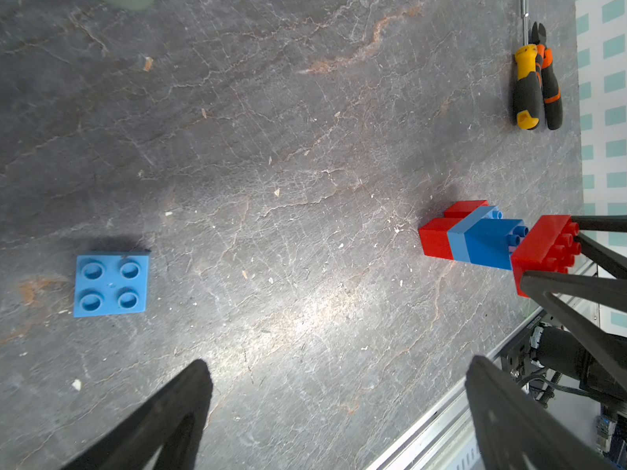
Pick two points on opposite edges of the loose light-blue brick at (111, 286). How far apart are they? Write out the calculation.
Physical span ≈ 3.2 cm
Edges: (111, 254), (111, 314)
Span in the image = 314 − 254 = 60 px
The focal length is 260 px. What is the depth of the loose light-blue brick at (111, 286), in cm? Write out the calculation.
Depth = focal length × physical span / span in the image = 260 × 3.2 / 60 = 13.9 cm
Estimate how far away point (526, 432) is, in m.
0.065
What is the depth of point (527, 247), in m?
0.194
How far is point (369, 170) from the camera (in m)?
0.264
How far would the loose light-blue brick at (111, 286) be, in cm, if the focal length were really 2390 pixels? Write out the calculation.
Depth = focal length × physical span / span in the image = 2390 × 3.2 / 60 = 127.5 cm
